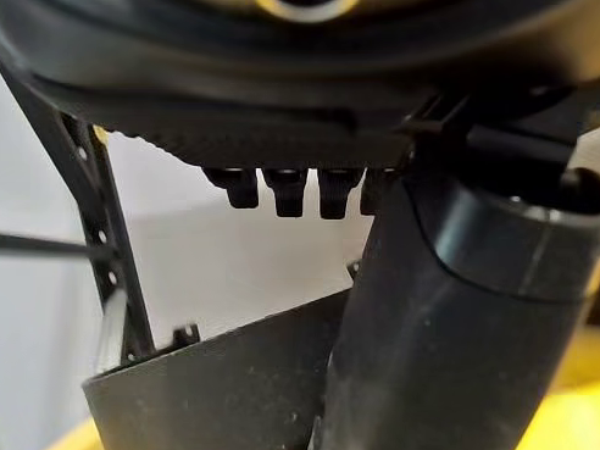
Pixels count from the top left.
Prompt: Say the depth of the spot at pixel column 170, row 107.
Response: 66 mm

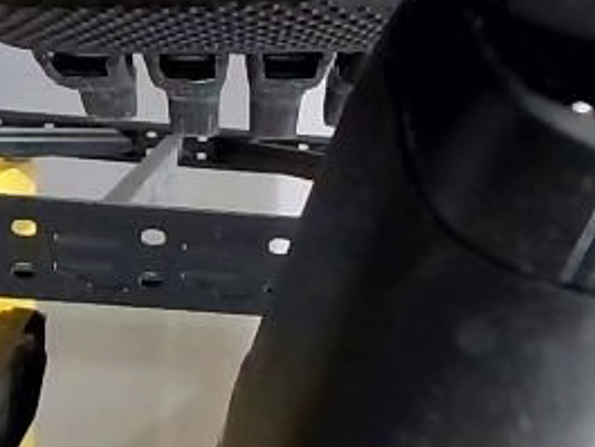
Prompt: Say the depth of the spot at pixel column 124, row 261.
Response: 367 mm

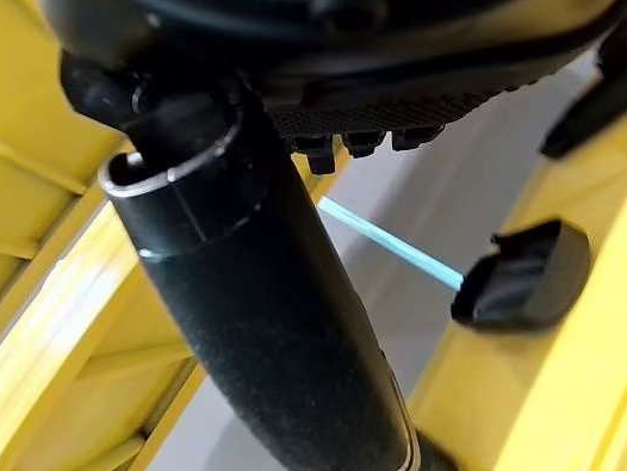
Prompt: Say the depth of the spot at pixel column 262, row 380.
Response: 70 mm

